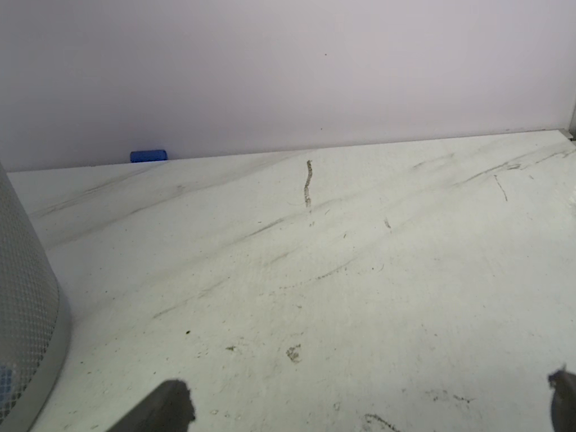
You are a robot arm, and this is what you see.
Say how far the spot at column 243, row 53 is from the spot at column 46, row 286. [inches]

9.8 inches

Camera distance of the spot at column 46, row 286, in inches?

9.9 inches

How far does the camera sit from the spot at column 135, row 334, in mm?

260 millimetres

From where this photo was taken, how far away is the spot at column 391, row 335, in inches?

8.8 inches

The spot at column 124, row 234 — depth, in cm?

33.8 centimetres

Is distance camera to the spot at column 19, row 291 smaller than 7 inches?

no

